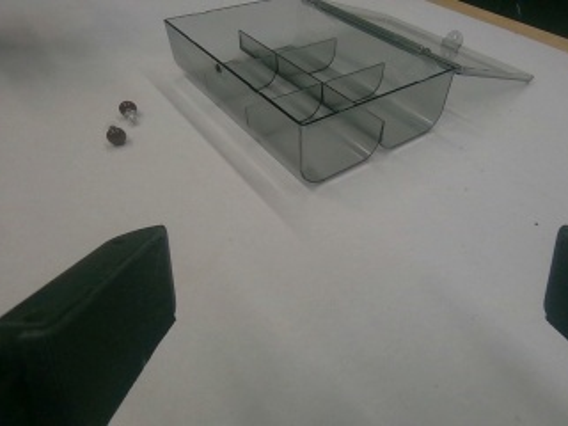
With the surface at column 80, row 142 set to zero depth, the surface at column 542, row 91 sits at 4.4 centimeters.
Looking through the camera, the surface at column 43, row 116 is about 28.9 centimeters away.
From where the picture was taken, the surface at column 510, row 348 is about 15.3 centimeters away.
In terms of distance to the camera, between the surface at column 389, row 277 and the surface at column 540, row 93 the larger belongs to the surface at column 540, row 93.
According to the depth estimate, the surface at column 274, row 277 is 18.2 centimeters from the camera.
